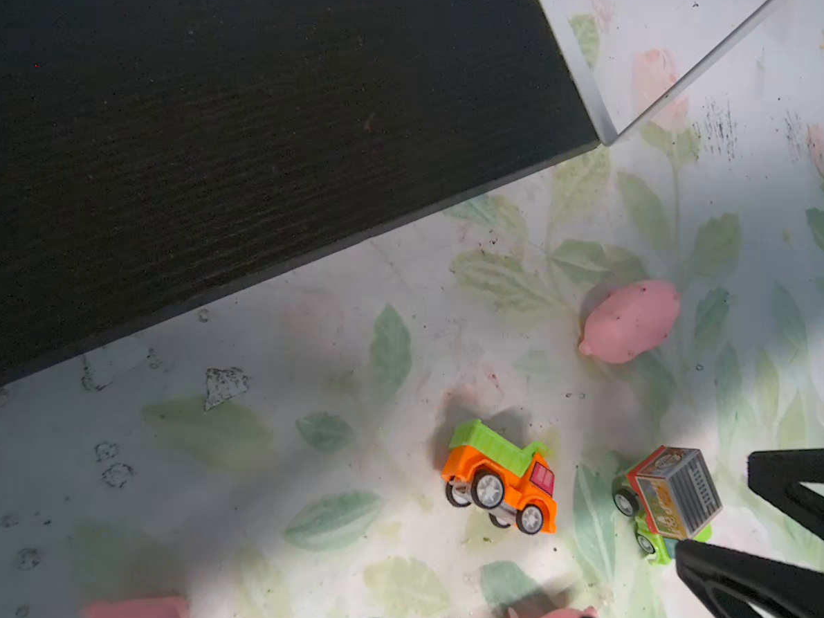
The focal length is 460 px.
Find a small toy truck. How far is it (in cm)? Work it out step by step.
Pixel: (497, 475)
Edges: (447, 458), (553, 497)
Size in pixels = √((553 - 447)² + (497 - 458)²) = 113 px
Actual size ≈ 4.5 cm
Distance from the camera = focal length · actual size / size in pixels = 460 · 4.5 / 113 = 18.3 cm
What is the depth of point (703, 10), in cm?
29.9
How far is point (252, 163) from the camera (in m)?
0.17
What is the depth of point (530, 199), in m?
0.23
